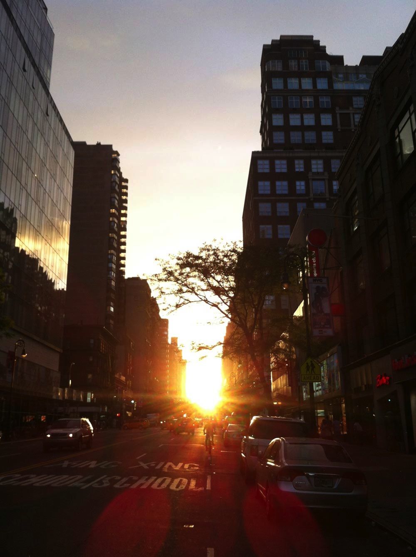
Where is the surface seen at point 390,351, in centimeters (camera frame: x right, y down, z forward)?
(938, 377, 2702)

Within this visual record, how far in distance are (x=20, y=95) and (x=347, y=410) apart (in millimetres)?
46001

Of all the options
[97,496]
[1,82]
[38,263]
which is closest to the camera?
[97,496]

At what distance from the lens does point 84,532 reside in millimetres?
8359

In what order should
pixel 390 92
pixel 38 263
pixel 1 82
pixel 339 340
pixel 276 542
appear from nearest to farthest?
pixel 276 542
pixel 390 92
pixel 339 340
pixel 1 82
pixel 38 263

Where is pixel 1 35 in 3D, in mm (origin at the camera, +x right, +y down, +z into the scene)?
(-20050, -23577, 50781)

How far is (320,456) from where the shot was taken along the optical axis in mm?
9945

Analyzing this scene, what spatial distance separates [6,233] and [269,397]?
30759mm

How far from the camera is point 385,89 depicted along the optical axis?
28.5m

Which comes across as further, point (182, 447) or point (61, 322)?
point (61, 322)

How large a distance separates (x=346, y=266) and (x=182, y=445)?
16.1 meters

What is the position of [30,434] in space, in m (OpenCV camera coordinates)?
(-18.12, 15.97, 53.53)

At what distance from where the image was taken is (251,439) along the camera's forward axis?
15.3 metres

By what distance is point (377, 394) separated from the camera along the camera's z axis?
2902 centimetres

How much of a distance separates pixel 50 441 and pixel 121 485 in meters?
13.6

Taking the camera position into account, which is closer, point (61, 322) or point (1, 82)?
point (1, 82)

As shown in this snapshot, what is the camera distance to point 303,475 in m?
9.31

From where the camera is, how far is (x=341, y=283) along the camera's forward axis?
3719cm

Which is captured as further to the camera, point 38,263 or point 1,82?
point 38,263

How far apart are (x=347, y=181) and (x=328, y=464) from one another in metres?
29.6

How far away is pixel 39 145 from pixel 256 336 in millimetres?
35491

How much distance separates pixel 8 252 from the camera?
52.0 metres

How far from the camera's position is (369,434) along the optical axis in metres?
31.1
